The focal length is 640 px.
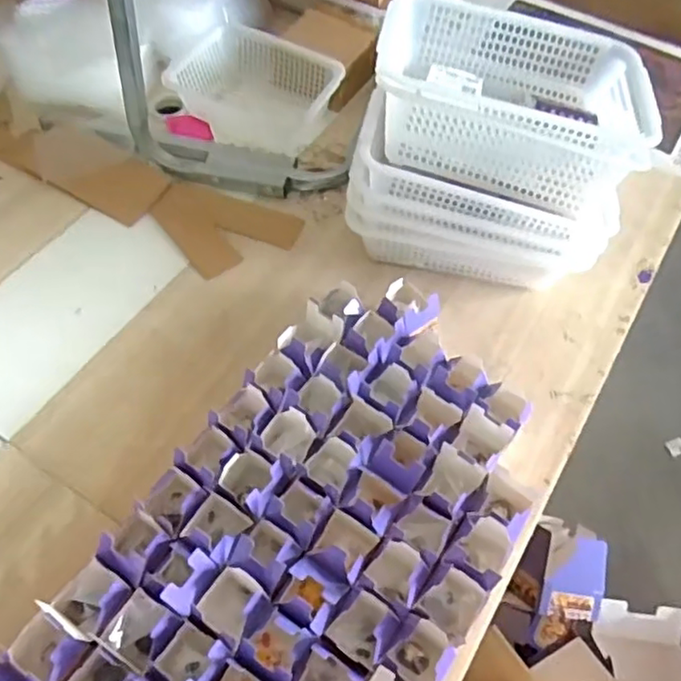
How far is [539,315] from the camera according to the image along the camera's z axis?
3.118ft

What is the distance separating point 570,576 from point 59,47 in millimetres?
1307

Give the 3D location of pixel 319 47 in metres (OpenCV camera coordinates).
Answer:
(-0.039, -0.535, 1.169)

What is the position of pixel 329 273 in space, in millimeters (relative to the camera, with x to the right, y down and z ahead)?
(-16, -103, 983)

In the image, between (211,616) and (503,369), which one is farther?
(503,369)

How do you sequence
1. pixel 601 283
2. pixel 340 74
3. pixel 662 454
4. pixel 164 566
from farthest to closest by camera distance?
pixel 662 454
pixel 340 74
pixel 601 283
pixel 164 566

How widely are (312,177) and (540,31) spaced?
1.325 ft

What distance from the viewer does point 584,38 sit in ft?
2.990

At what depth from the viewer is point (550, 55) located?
944 millimetres

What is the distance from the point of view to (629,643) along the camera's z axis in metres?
1.290

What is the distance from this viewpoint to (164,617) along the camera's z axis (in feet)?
2.053

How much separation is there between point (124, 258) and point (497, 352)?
570 millimetres

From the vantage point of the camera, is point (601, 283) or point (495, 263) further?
point (601, 283)

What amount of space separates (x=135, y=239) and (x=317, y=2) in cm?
63.1

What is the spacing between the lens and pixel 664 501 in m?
1.585

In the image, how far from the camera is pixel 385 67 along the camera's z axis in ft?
2.495

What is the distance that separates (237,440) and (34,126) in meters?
0.748

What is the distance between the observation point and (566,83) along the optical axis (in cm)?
95.2

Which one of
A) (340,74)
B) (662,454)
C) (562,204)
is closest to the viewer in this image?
(562,204)

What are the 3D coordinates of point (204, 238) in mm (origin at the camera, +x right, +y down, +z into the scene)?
(-211, -157, 993)

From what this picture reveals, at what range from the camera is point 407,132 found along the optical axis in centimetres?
80.0

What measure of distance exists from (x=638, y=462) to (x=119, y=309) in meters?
1.322
